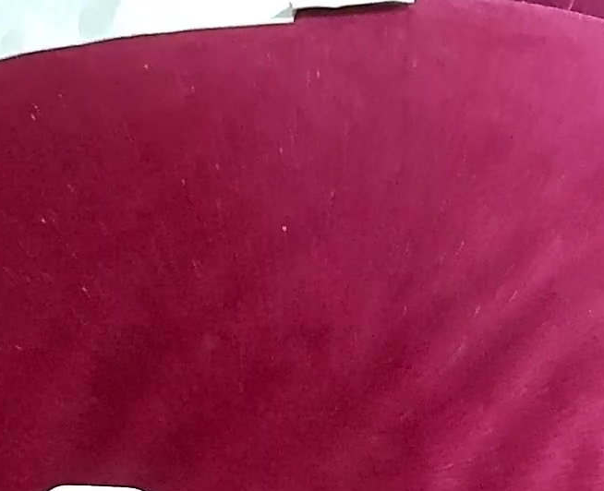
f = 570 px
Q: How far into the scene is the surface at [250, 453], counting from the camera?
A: about 5.3 inches
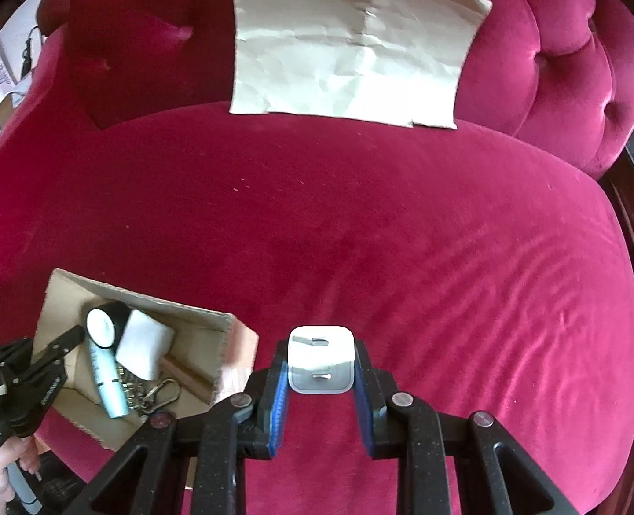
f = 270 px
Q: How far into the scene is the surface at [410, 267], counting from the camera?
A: about 8.9 inches
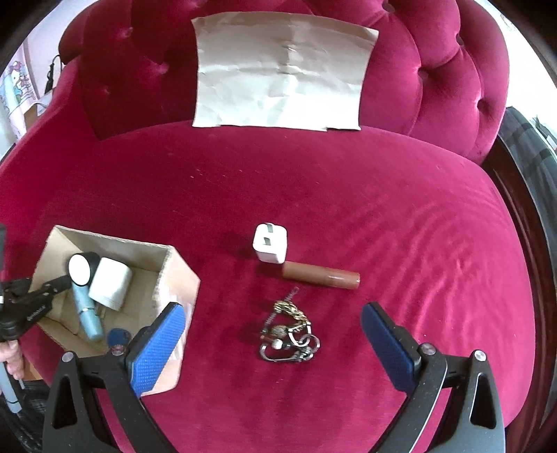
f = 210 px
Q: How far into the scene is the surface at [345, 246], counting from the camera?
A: about 8.5 inches
